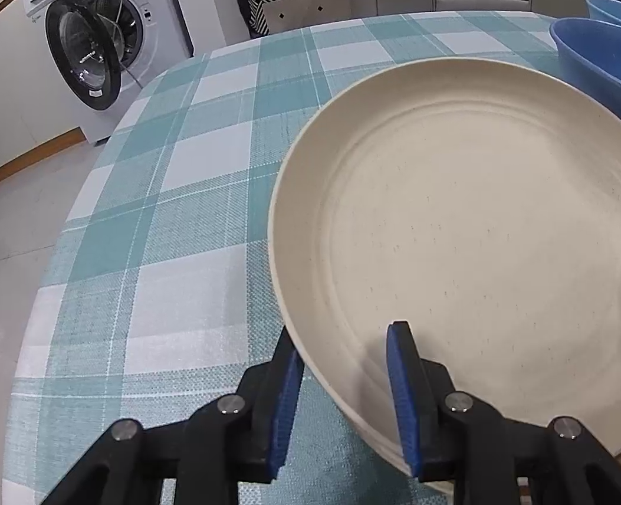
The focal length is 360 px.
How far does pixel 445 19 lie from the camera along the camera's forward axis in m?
0.421

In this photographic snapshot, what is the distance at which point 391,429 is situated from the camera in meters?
0.101

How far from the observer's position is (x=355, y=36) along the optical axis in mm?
408

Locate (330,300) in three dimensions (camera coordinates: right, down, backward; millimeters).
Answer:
(8, 18, -138)

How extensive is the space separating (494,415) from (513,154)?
0.149 metres

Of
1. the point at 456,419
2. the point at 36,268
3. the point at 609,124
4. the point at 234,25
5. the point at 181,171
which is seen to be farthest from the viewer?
the point at 234,25

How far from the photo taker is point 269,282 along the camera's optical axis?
195 mm

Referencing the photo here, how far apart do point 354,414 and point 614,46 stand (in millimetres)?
335

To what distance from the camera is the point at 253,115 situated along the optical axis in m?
0.315

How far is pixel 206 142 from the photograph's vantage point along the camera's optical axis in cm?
30.3

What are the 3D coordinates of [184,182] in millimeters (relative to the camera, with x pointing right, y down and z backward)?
(-100, -54, -270)

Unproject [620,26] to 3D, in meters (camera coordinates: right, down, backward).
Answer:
(0.257, -0.193, -0.174)

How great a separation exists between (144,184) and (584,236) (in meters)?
0.315

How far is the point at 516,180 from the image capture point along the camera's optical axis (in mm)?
159

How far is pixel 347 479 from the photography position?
0.125m

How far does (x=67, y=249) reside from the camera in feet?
0.835

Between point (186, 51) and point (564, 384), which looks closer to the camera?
point (564, 384)

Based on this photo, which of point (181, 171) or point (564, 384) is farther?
point (181, 171)

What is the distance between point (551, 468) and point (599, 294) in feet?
0.366

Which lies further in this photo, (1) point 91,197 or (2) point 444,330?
(1) point 91,197

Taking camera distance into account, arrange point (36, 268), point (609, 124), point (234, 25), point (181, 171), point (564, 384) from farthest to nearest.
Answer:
point (234, 25) > point (36, 268) > point (181, 171) > point (609, 124) > point (564, 384)

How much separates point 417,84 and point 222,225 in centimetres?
14.6

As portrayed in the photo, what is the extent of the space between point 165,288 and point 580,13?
0.893 m
